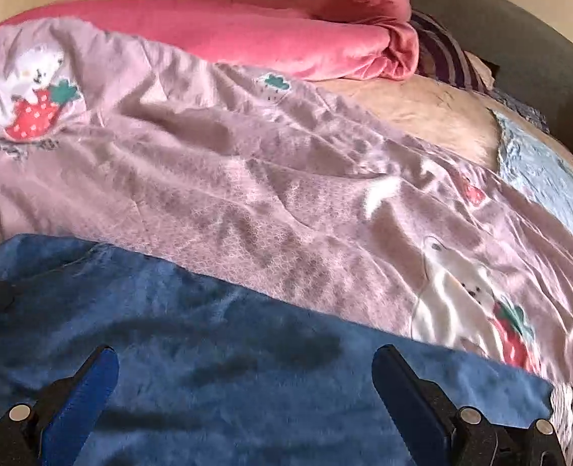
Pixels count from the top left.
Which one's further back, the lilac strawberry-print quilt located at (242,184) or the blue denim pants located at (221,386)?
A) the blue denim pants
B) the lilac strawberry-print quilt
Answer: B
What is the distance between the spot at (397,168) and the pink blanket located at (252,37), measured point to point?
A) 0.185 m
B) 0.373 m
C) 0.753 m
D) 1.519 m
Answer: B
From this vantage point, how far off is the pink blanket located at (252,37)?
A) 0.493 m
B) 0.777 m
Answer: A
